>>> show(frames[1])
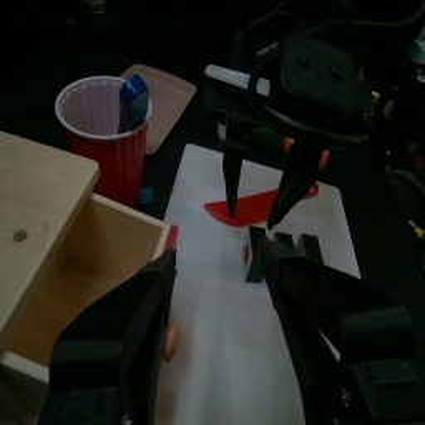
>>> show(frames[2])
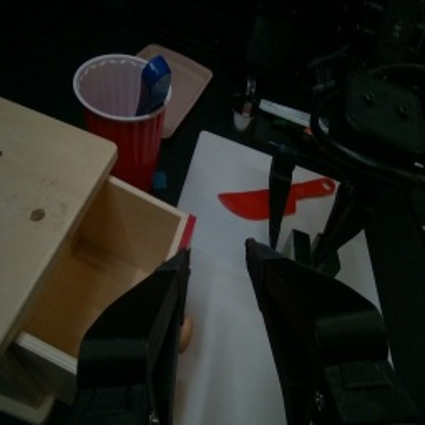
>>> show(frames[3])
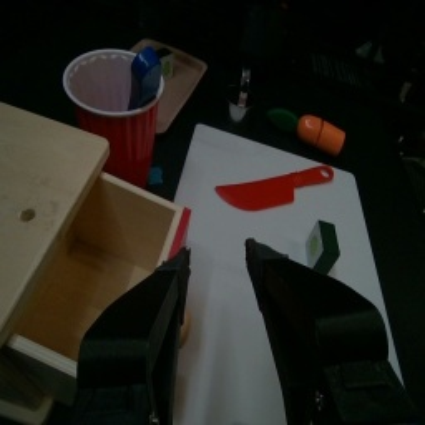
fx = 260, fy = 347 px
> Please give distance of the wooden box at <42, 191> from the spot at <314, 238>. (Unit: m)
About 0.266 m apart.
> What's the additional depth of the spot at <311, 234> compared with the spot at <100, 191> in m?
Around 0.089 m, I think.
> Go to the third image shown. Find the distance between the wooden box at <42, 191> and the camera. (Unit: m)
I'd say 0.175 m.
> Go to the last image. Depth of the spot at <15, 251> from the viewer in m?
Estimated at 0.151 m.
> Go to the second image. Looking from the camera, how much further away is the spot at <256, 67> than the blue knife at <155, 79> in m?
Looks like 0.334 m.
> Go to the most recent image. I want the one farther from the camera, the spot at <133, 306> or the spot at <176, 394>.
The spot at <176, 394> is deeper.
